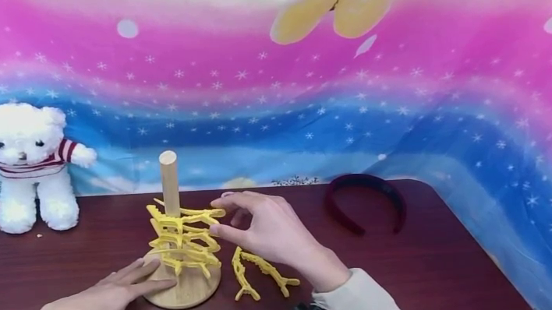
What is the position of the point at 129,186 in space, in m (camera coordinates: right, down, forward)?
(-0.295, 0.069, 0.704)

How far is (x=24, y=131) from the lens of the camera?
0.50 metres

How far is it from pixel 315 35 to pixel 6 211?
0.60 meters

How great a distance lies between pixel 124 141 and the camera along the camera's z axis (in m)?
0.66

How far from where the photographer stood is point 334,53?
607 millimetres

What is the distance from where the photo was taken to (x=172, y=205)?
0.45 m

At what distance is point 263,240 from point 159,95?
0.32 m

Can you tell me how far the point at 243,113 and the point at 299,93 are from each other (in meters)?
0.10

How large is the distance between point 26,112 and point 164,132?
0.740 ft

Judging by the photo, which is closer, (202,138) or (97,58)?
(97,58)

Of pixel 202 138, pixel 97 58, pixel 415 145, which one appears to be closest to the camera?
pixel 97 58

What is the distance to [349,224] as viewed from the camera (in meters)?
0.73

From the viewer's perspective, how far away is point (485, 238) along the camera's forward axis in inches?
28.95

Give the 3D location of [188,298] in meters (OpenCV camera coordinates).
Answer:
(-0.131, 0.244, 0.524)

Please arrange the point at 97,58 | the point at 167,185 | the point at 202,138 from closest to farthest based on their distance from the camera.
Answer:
the point at 167,185 < the point at 97,58 < the point at 202,138

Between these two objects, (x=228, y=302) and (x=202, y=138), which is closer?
(x=228, y=302)

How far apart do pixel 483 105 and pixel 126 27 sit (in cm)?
61.3

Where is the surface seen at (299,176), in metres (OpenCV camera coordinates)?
(0.049, 0.051, 0.796)

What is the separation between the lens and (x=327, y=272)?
40.1 centimetres

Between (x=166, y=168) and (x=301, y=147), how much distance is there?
39.7 cm

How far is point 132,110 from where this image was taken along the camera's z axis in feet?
1.95

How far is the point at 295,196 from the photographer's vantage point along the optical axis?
0.81m
